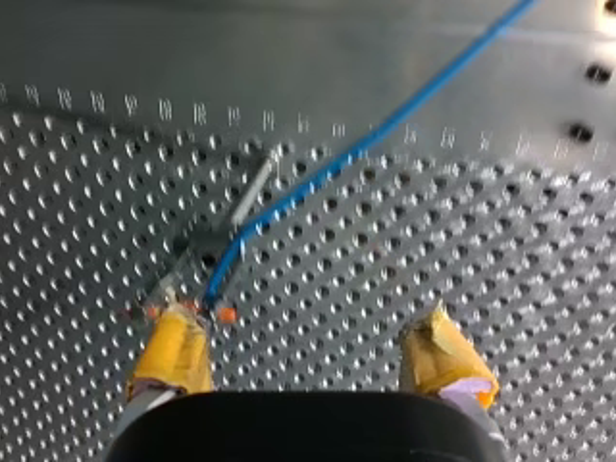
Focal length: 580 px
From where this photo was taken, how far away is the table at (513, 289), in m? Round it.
Estimated at 0.35 m.
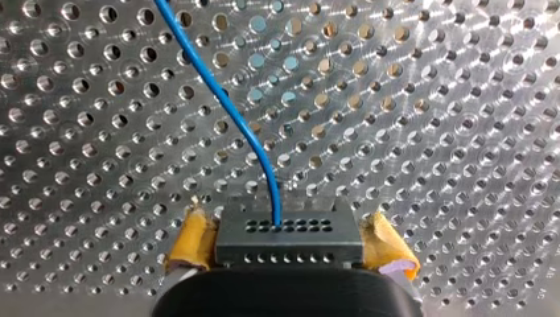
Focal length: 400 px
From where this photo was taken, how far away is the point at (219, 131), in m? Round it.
Estimated at 0.25 m.
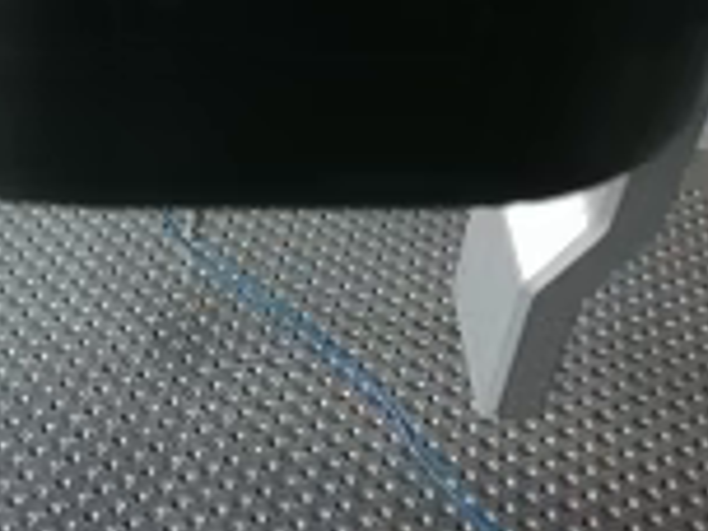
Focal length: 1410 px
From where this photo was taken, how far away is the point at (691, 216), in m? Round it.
Estimated at 1.00 m.
